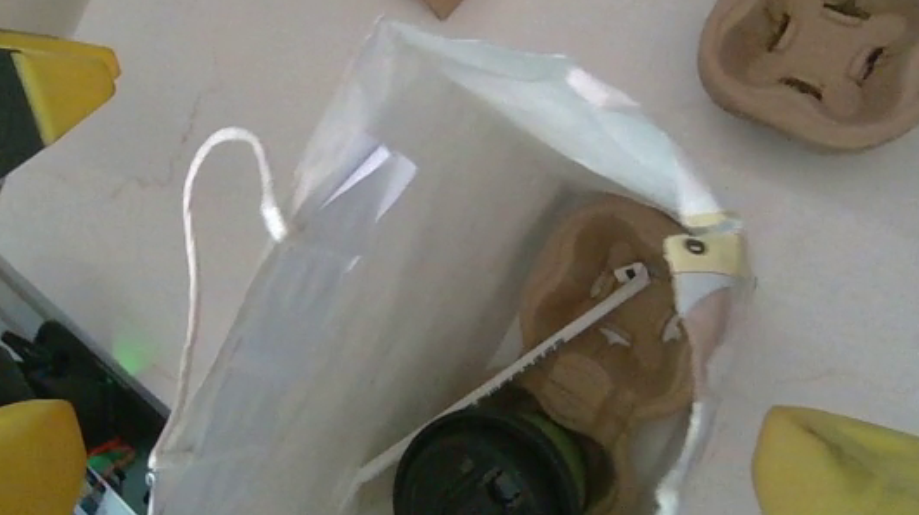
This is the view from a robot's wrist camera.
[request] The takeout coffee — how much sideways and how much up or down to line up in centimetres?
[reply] Right by 3.3 centimetres, down by 18.6 centimetres.
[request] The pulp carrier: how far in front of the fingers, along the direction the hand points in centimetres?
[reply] 26.2 centimetres.
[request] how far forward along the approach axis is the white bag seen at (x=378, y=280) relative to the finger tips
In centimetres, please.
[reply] 15.4 centimetres.
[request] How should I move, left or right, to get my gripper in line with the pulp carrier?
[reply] Right.
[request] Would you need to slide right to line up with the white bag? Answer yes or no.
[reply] No.
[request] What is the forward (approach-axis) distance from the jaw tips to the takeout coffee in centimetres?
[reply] 13.5 centimetres.
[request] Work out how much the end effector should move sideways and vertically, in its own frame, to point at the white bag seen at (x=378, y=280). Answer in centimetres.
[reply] Left by 1.5 centimetres, down by 7.8 centimetres.
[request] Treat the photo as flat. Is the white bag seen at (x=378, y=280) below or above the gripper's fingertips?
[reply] Above.
